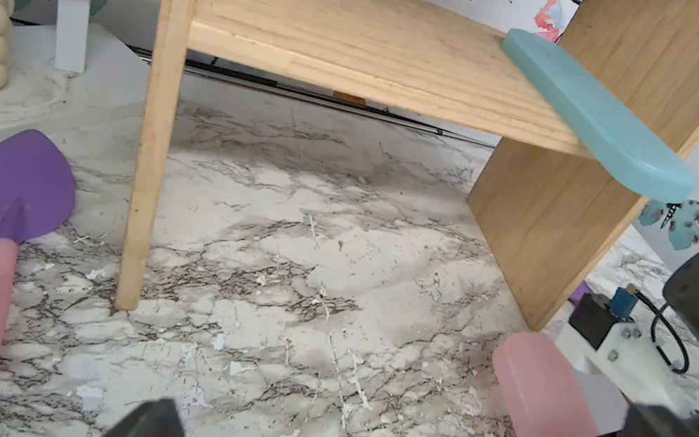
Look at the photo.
Prompt: Would pixel 80,265 be more than 0.9m from the camera in this shot?
Response: No

Prompt: Would pixel 97,74 be more than 0.35m from the camera in this shot?
Response: Yes

Prompt: Would pixel 198,273 be more than 0.2m from the camera in this shot?
Response: Yes

